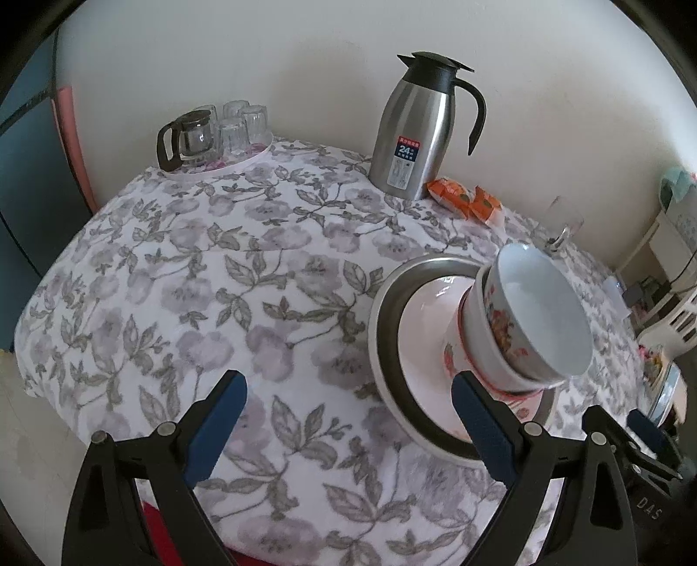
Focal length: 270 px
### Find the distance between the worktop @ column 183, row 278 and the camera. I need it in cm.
29.3 cm.

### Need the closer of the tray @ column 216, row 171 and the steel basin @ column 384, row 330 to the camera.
The steel basin.

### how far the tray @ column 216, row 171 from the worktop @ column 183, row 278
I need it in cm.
25.7 cm.

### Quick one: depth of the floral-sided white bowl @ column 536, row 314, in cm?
18.4 cm.

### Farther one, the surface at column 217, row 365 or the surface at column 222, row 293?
The surface at column 222, row 293.

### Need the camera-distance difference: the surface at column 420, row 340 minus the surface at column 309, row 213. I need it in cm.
-16.5 cm.

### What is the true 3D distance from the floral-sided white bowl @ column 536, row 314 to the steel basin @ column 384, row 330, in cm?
13.4 cm.

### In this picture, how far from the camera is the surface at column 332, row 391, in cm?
24.9 cm.

